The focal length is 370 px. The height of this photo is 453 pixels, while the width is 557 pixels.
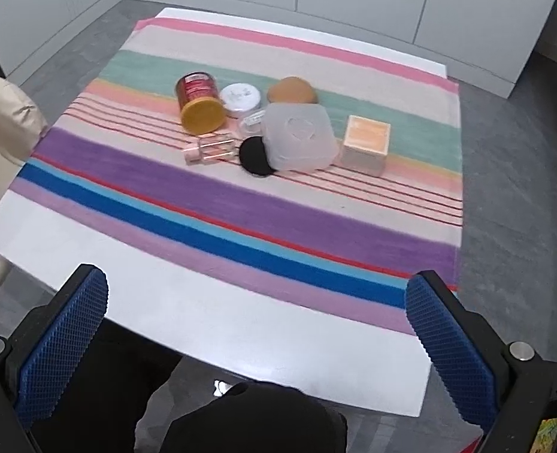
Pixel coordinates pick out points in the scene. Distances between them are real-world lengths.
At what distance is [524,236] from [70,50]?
1.815m

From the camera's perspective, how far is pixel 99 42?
4.150ft

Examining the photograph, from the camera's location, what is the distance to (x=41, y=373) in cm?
6.7

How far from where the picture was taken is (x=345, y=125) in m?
0.474

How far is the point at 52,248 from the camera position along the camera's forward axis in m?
0.368

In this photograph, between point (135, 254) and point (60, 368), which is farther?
point (135, 254)

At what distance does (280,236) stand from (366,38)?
1.167 meters

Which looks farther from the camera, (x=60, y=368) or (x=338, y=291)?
(x=338, y=291)

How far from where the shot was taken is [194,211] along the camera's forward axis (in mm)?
402

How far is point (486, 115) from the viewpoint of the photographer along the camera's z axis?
115.4 centimetres

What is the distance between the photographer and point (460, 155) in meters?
0.460

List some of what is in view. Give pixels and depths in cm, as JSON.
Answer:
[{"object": "red jar", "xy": [200, 105], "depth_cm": 41.4}, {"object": "table", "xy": [253, 328], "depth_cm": 34.8}]

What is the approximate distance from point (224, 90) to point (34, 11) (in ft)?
3.937

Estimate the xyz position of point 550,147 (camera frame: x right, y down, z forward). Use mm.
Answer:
(1043, -248, 1104)

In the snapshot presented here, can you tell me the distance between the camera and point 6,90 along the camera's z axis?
0.396 m

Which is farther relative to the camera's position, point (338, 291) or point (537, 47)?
point (537, 47)

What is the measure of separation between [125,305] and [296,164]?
24.4 cm

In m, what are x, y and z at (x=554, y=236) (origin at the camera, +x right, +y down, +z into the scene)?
(0.872, 0.074, 0.932)
